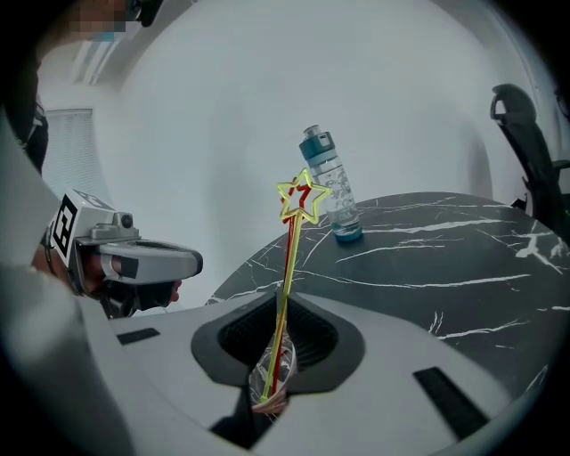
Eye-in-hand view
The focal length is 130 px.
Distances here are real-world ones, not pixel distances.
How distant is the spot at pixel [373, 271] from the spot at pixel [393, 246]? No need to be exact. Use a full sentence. The distance separating the spot at pixel [393, 246] and the spot at pixel [373, 271] is roughly 74 mm.
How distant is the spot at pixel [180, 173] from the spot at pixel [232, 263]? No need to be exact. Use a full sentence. The distance separating the spot at pixel [232, 263] and the spot at pixel [180, 173] is roughly 591 mm.
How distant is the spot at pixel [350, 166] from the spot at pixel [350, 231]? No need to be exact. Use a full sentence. The distance separating the spot at pixel [350, 231] and the spot at pixel [350, 166] is roughly 385 mm.
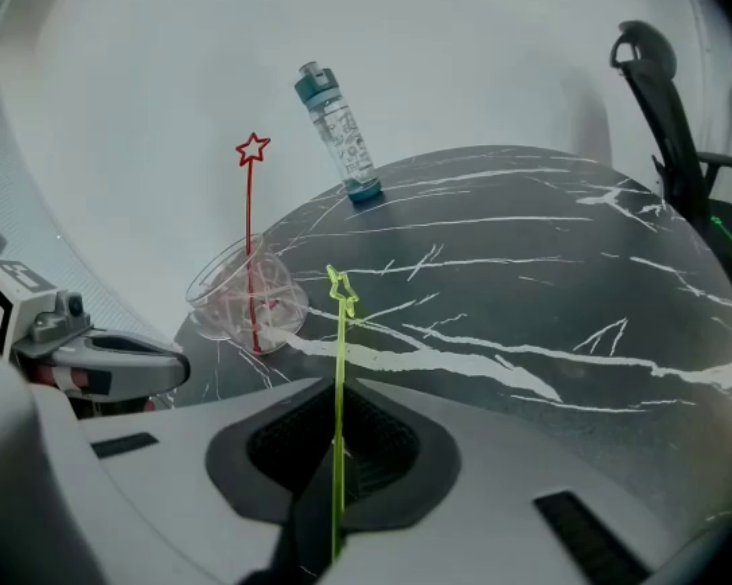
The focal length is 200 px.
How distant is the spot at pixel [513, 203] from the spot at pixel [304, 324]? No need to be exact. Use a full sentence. The distance separating the spot at pixel [304, 324] and the spot at pixel [513, 203] is roughly 273 mm.
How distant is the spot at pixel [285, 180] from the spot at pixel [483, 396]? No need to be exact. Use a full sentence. The distance separating the spot at pixel [483, 396] and the spot at pixel [285, 180] is roughly 734 mm.
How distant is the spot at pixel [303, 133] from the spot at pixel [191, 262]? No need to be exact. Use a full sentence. The distance separating the spot at pixel [191, 262] and the spot at pixel [303, 133] is roughly 689 mm.
